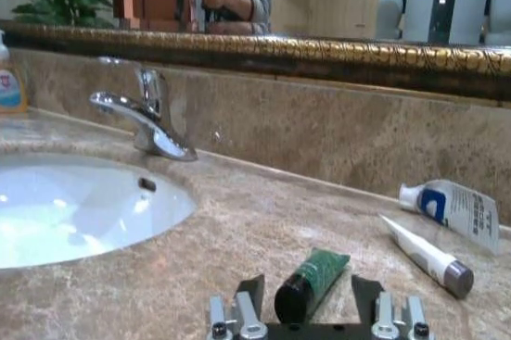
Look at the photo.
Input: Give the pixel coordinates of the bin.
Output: I don't see any bin in this image.
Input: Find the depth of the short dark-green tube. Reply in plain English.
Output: Somewhere near 22.5 cm.
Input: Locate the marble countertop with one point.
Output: (x=134, y=306)
